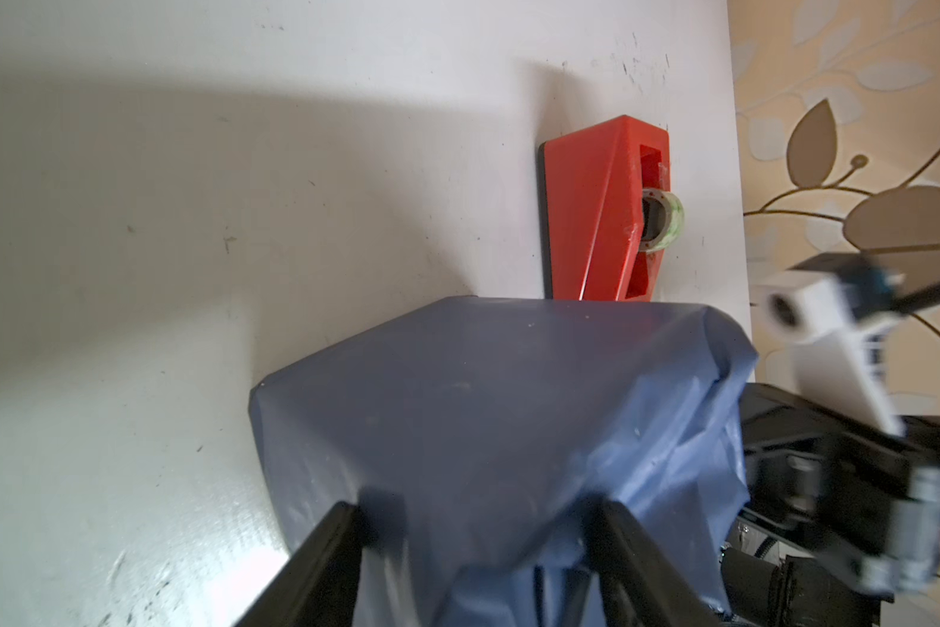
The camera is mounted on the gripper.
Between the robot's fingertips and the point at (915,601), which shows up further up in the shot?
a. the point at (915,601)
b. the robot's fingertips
b
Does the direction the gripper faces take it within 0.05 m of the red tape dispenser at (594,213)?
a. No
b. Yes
a
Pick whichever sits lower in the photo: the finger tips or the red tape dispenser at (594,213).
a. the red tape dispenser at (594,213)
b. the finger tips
b
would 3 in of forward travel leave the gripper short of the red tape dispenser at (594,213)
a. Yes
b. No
a
